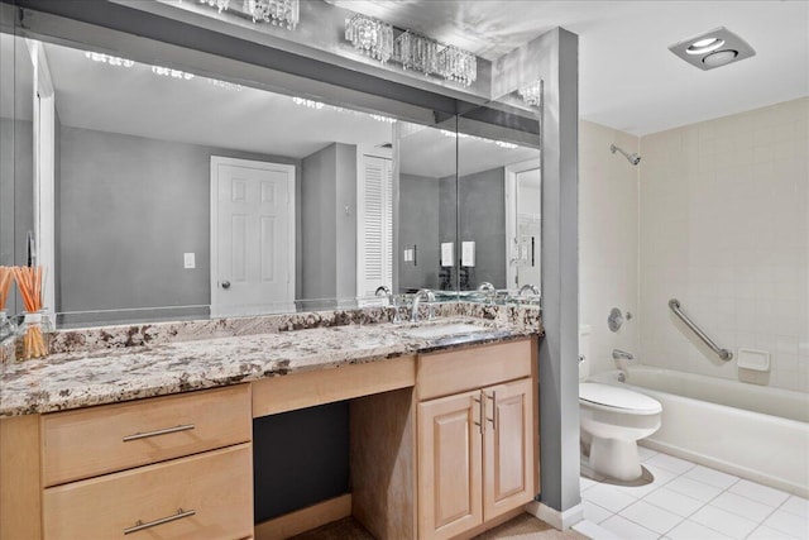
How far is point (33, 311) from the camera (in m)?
1.34
